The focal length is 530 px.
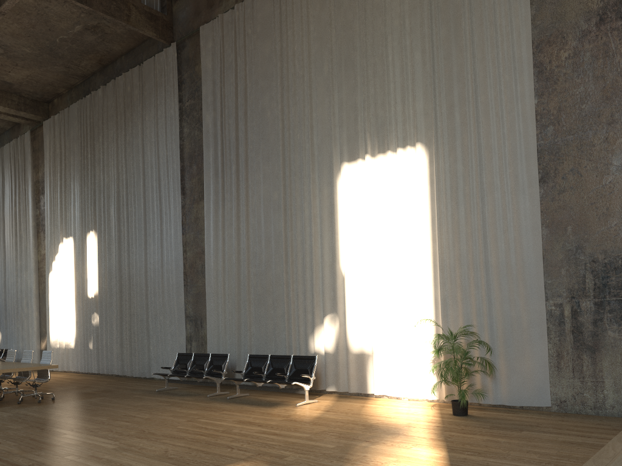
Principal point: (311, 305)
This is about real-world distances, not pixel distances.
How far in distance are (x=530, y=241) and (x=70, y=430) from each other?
286 inches

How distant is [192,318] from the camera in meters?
13.4

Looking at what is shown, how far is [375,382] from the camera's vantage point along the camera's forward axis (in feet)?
31.5

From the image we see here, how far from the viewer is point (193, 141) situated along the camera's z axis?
13394mm

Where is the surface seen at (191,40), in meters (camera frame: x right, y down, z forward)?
(-3.01, -6.66, 13.44)

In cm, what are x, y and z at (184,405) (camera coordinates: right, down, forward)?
(-230, 183, 976)

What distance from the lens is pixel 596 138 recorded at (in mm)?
7497

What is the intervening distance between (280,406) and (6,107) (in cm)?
1513

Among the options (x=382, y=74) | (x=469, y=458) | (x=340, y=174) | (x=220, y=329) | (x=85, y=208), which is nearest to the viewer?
(x=469, y=458)

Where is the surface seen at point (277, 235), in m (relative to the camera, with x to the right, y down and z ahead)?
(-0.70, -1.46, 11.26)

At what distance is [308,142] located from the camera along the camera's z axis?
1065 centimetres

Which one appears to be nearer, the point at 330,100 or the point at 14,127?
the point at 330,100

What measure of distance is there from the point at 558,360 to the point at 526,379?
529mm

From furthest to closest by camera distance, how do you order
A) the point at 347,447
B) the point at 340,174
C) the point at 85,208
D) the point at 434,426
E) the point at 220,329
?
the point at 85,208 > the point at 220,329 > the point at 340,174 > the point at 434,426 > the point at 347,447

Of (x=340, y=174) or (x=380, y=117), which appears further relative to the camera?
(x=340, y=174)

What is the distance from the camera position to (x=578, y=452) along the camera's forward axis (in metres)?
5.54

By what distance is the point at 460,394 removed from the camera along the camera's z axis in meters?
7.59

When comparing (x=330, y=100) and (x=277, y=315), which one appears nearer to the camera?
(x=330, y=100)

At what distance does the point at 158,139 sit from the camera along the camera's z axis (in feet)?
46.2

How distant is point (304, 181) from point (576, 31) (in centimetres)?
522

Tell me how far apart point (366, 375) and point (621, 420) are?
4.13m

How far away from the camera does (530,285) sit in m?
7.93

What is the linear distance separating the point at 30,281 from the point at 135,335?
7.06 meters
